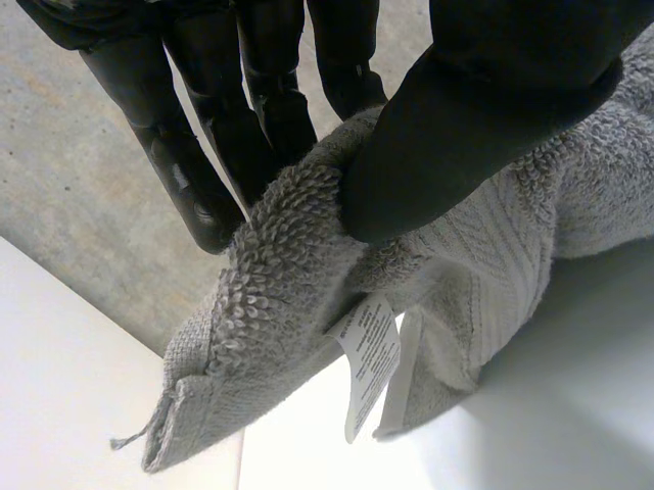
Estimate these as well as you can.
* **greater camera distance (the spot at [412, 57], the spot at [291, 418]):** The spot at [412, 57]
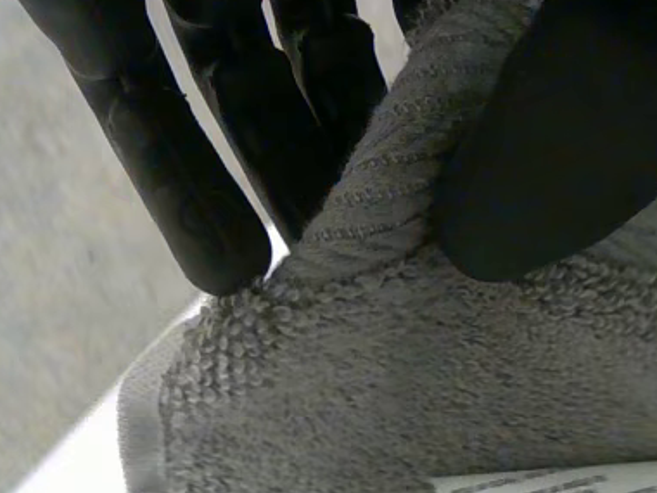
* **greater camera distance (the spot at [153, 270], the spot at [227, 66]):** The spot at [153, 270]
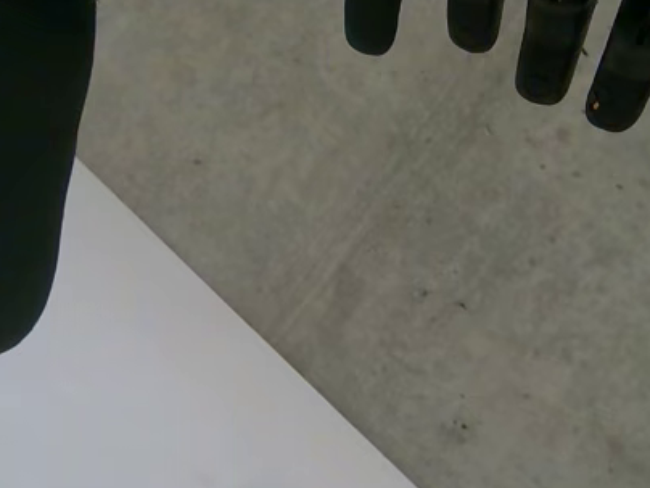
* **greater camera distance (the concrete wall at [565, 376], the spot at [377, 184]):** The spot at [377, 184]
